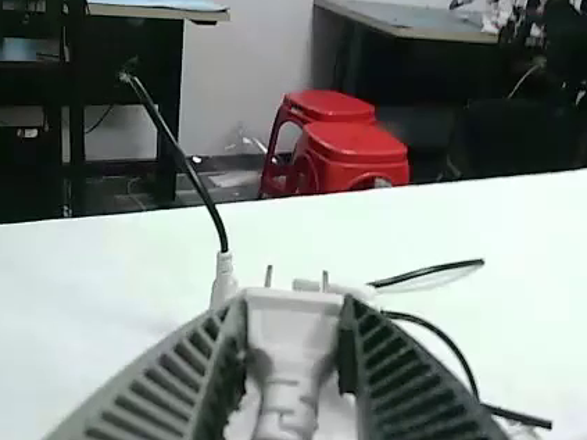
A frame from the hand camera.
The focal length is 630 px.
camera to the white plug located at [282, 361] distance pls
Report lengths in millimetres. 117 mm
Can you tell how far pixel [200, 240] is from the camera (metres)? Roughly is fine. 0.39 m
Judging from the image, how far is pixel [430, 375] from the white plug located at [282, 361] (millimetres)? 28 mm
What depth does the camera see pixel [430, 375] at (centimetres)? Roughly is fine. 10 cm
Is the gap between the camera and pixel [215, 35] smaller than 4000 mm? yes
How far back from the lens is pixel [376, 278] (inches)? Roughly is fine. 15 in
